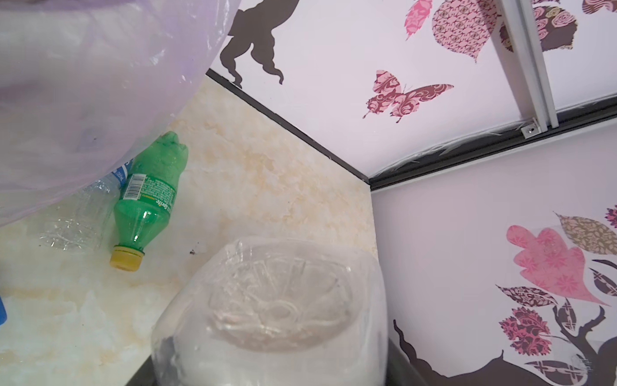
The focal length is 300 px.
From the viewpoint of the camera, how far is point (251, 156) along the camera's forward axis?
0.545m

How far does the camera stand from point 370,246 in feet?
2.731

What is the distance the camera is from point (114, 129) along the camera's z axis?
0.117m

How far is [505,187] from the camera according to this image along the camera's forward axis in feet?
2.553

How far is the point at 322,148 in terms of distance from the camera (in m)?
0.787

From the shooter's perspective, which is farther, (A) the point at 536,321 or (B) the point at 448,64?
(A) the point at 536,321

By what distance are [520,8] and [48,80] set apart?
1.879ft

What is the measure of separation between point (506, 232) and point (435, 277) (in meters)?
0.186

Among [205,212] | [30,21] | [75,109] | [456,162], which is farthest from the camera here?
[456,162]

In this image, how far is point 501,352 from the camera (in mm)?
700

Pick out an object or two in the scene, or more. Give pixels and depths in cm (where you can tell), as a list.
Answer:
- green bottle [148, 195]: 30.8 cm
- blue-labelled clear bottle [84, 217]

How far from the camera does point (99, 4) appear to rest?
0.239 ft

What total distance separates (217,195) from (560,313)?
27.71 inches

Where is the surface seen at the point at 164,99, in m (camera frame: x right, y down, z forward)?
(-0.068, -0.041, 0.132)

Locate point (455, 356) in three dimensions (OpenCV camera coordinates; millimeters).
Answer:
(331, 352, 745)

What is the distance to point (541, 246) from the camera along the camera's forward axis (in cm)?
70.9

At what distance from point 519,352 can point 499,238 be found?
0.725ft

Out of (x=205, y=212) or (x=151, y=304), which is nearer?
(x=151, y=304)
